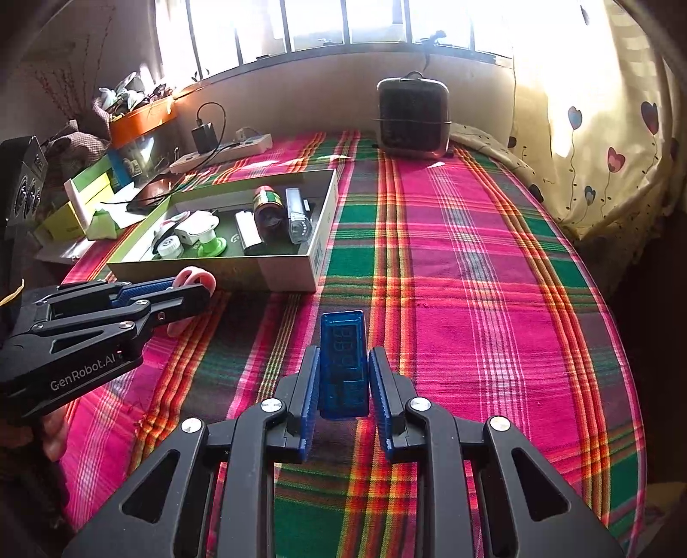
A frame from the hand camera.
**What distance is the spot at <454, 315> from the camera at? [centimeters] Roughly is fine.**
17 centimeters.

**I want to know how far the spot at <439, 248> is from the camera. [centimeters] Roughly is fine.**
22 centimeters.

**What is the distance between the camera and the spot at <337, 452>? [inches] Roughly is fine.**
5 inches.

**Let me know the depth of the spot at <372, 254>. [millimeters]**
217 millimeters.

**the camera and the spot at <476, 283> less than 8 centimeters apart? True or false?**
False.

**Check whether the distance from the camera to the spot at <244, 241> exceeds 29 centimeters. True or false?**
False.

